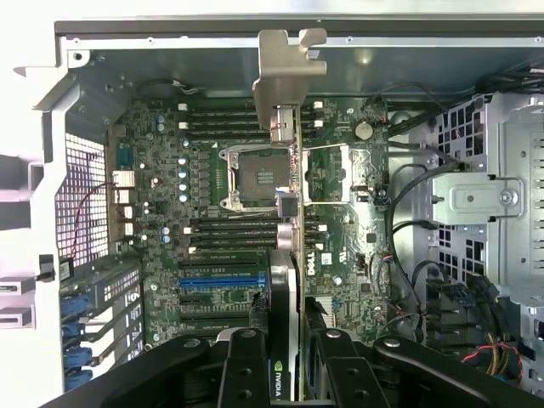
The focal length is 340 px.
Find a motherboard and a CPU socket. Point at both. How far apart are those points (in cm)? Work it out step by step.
Motherboard: at (202, 218), depth ≈ 37.6 cm
CPU socket: at (257, 167), depth ≈ 37.9 cm
Offset across the image ≈ 8.4 cm
Depth offset = 37.9 - 37.6 = 0.3 cm
Total distance = √(offset across the image² + depth offset²) = √(8.4² + 0.3²) = 8.4 cm
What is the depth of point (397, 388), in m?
0.094
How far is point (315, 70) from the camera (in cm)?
12.8
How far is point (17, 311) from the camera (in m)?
0.372
